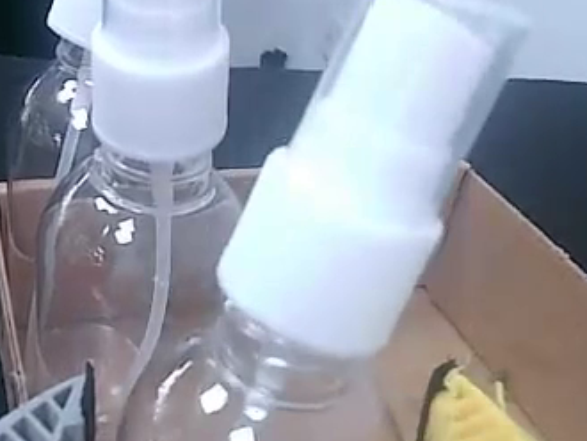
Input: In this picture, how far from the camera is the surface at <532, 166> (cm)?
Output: 43.7 cm
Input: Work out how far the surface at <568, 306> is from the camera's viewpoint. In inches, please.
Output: 9.8 in
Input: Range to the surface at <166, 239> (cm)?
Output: 15.0 cm
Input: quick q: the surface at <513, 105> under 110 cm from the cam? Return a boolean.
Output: true
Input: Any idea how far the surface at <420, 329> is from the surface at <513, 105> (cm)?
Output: 23.5 cm
